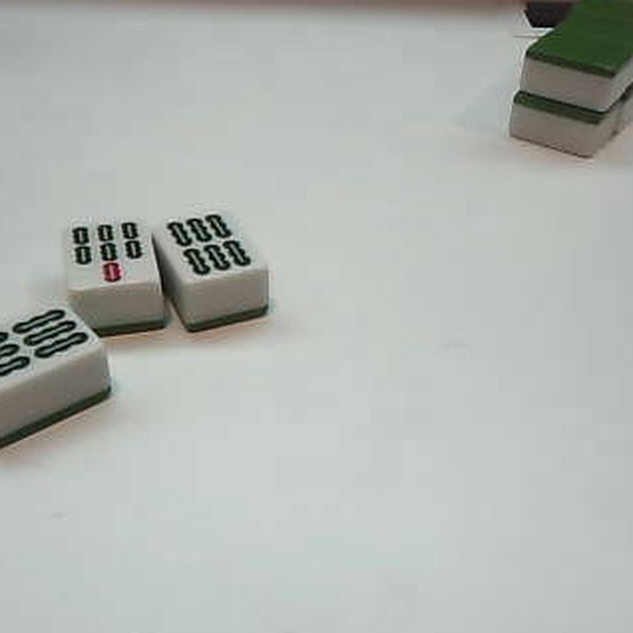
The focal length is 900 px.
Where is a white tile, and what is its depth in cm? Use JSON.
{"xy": [24, 373], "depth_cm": 28.0}
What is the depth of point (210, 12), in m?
0.61
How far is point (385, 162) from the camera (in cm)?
44.1
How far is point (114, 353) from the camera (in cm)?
32.2
